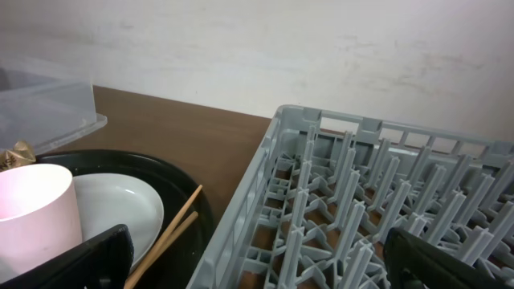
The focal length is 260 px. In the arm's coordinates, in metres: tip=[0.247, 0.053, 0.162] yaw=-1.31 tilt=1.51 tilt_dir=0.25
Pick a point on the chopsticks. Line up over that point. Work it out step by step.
Chopsticks: at (169, 234)
Where the gripper would land: below the picture
Offset right in the picture ≈ -0.081 m
Offset up in the picture ≈ 0.135 m
Picture right, in the arm's axes = (cos(yaw), sin(yaw)) = (cos(-1.31), sin(-1.31)) = (0.258, -0.966)
Picture up, in the arm's axes = (-sin(yaw), cos(yaw)) = (0.966, 0.258)
Move = offset right × picture right + offset up × picture up = -0.081 × (0.258, -0.966) + 0.135 × (0.966, 0.258) = (0.110, 0.113) m
New position = tip + move = (0.247, 0.053) + (0.110, 0.113) = (0.357, 0.166) m
Length of the move = √(0.110² + 0.113²) = 0.158 m
Lined up already (within 0.02 m)? 0.158 ≥ 0.02, so no
